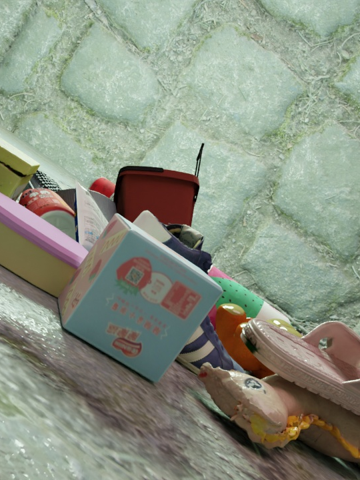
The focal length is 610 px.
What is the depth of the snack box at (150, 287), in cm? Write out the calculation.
Endpoints: (79, 265), (191, 339)
Actual size ~ 11.2 cm
Size in the image = sqrt((191 - 79)**2 + (339 - 265)**2) = 134 px
Distance from the camera = focal length * actual size / size in the image = 610 * 11.2 / 134 = 51.0 cm
